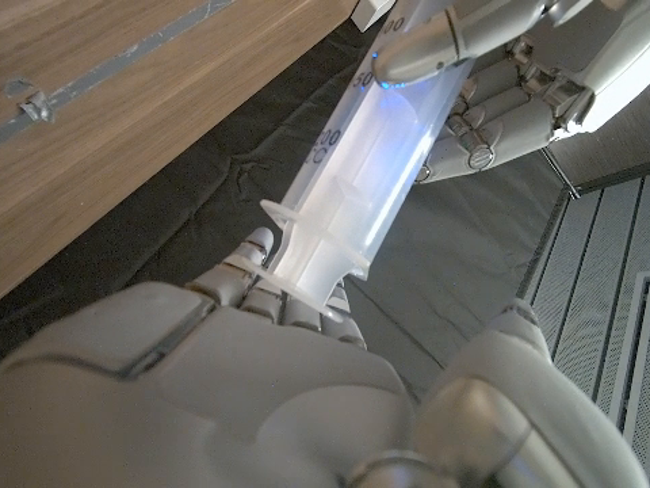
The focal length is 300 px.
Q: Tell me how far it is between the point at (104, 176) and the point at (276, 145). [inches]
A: 11.9
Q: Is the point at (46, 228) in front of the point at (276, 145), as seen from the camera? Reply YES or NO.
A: YES
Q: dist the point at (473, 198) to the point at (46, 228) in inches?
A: 34.9
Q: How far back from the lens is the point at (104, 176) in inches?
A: 16.1
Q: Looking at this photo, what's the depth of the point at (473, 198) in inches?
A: 32.8
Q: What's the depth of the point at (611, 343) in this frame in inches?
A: 48.8
